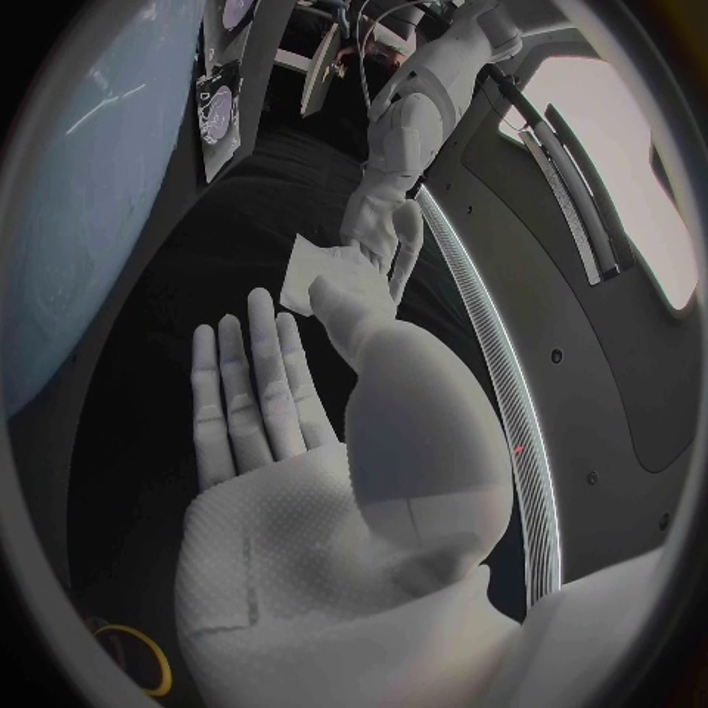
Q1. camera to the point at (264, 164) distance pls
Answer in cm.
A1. The depth is 107 centimeters.

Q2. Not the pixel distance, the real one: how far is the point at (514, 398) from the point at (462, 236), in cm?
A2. Approximately 138 centimeters.

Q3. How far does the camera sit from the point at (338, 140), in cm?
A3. That's 185 centimeters.

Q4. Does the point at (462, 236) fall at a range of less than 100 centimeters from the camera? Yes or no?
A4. no

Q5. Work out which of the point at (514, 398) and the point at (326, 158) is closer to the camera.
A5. That would be the point at (514, 398).

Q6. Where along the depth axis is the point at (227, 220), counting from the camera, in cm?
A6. Somewhere near 75 centimeters.

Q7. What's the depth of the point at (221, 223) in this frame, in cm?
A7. 72 centimeters, roughly.

